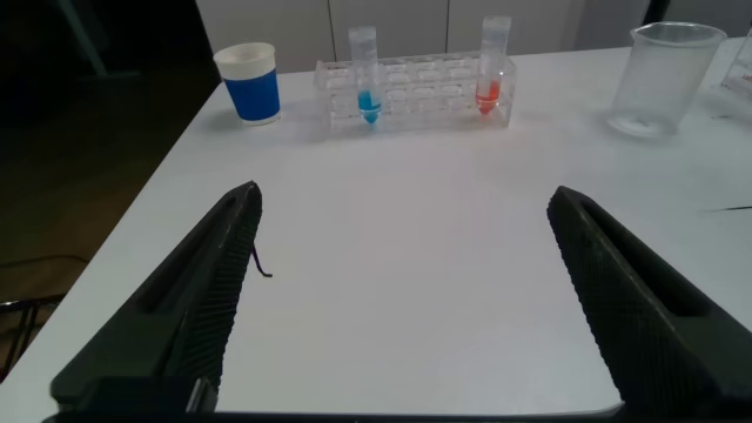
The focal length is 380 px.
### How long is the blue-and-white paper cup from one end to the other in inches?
4.3

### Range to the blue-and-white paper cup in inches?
18.4

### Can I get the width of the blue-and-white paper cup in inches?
2.5

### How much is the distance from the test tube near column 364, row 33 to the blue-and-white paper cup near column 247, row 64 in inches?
5.9

